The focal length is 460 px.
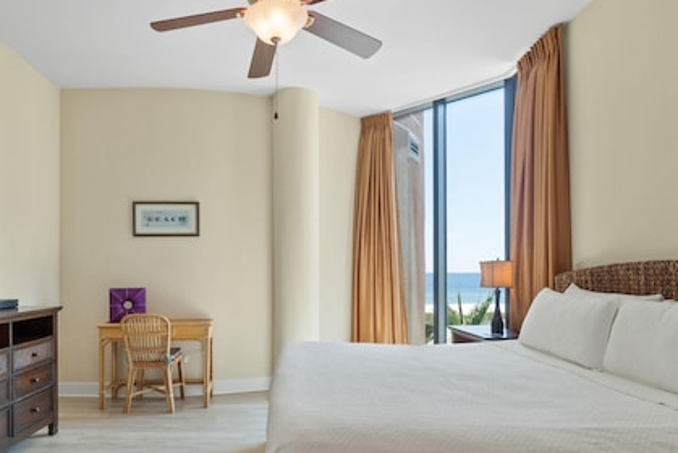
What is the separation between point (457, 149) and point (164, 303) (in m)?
3.22

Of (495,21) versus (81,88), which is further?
(81,88)

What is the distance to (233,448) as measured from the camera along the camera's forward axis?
2.76 metres

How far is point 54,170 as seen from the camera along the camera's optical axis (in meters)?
3.99

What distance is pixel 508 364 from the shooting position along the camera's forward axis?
234 centimetres

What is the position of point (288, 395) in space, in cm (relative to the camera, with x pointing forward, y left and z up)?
(160, 19, -62)

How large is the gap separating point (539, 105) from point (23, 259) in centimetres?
415

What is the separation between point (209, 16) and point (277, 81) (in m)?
2.02

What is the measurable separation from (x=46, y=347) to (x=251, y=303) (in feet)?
6.22

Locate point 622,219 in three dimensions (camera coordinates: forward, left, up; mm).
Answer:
(2939, -1631, 22)

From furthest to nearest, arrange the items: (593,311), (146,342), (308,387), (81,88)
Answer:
(81,88)
(146,342)
(593,311)
(308,387)

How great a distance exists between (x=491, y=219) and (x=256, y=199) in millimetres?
2197

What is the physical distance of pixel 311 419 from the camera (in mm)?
1332

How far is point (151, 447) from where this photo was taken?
8.89ft

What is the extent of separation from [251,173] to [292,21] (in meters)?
2.45

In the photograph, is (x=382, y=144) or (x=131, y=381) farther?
(x=382, y=144)

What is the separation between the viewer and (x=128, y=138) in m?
4.23

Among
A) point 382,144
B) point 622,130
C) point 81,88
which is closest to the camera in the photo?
point 622,130

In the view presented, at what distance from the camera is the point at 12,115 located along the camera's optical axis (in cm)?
335

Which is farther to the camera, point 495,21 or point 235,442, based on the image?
point 495,21

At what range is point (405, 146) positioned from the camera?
5.12m

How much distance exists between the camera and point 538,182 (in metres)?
3.56

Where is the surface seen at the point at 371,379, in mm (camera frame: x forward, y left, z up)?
(1922, -130, -656)
